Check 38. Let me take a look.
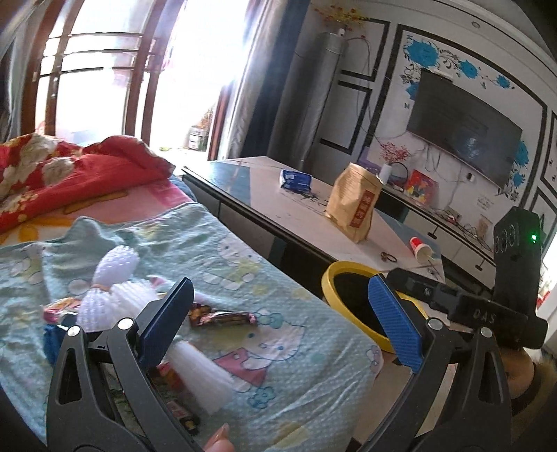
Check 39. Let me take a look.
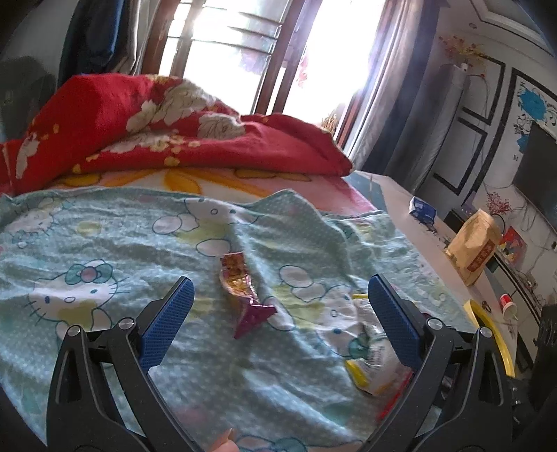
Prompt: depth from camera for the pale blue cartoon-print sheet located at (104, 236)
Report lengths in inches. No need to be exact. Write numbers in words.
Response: seven inches

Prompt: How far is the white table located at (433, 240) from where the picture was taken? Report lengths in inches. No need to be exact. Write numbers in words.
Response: thirty inches

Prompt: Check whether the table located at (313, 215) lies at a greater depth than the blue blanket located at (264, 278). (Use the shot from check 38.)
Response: yep

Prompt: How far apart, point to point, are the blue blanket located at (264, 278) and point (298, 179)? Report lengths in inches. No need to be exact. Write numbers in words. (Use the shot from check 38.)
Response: thirty-three inches

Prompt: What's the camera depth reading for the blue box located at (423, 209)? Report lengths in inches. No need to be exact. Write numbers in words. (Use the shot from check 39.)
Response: thirty-five inches

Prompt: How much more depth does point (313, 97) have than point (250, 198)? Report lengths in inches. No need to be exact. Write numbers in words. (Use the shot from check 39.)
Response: seventy-two inches

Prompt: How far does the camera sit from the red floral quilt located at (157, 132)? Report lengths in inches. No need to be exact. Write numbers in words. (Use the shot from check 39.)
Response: fourteen inches

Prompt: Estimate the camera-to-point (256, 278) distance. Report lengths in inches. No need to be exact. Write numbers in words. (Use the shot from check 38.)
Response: twelve inches

